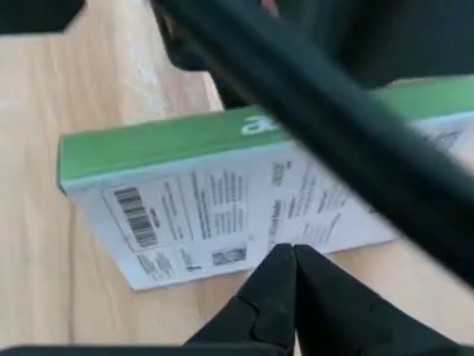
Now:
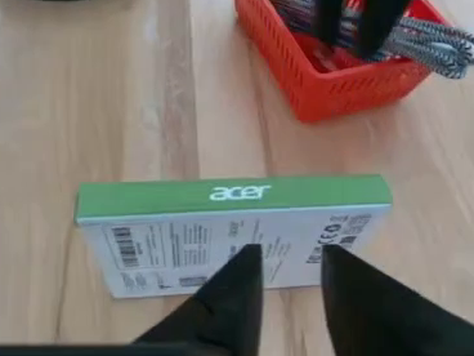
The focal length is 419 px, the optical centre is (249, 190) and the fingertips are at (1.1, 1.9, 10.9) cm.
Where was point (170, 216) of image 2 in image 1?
[191, 162]
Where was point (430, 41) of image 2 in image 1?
out of view
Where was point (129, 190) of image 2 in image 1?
[128, 136]
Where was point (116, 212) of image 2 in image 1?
[116, 166]
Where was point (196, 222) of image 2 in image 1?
[227, 169]
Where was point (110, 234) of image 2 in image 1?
[113, 201]
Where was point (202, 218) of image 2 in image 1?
[235, 161]
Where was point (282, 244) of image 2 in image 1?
[340, 190]
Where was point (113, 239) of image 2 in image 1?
[119, 208]
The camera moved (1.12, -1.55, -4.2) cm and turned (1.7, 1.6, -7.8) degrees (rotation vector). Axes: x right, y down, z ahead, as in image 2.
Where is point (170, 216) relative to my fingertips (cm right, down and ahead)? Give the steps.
Same point in image 1: (191, 162)
Lens distortion: small
With the camera's turn undone = (191, 162) rotated by (-1.7, -1.6, 7.8) degrees = (183, 166)
Parallax in y = 166 - 216 = -50 px
Pixels from centre = 166 - 190 = -24 px
Depth = (focal length · move down - pixels from centre · move ahead) / parallax = (419 · (-1.55) - (-24) · (-4.2)) / (-50) = (-649.45 - 100.8) / (-50) = -750.25 / (-50) = 15.0 cm
Right of the camera = (x - centre x) · depth / focal length = (170 - 249) · 15.0 / 419 = -2.8 cm
Down from the camera = (y - centre y) · depth / focal length = (216 - 190) · 15.0 / 419 = 0.9 cm
From the fingertips = (right, down, depth) - fingertips = (-2.8, 0.9, 15.0) - (1.1, 1.9, 10.9) = (-3.9, -1.0, 4.1) cm
Would the fingertips close on that exact spot? no
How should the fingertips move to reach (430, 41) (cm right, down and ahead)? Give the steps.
Same point in image 1: out of view, so can't triangulate
Estimated depth ≈ 22.7 cm
Right of the camera = (x - centre x) · depth / focal length = (430 - 249) · 22.7 / 419 = 9.8 cm
Down from the camera = (y - centre y) · depth / focal length = (41 - 190) · 22.7 / 419 = -8.1 cm
From the fingertips = (right, down, depth) - fingertips = (9.8, -8.1, 22.7) - (1.1, 1.9, 10.9) = (8.7, -10.0, 11.8) cm
Would the fingertips close on that exact spot? no
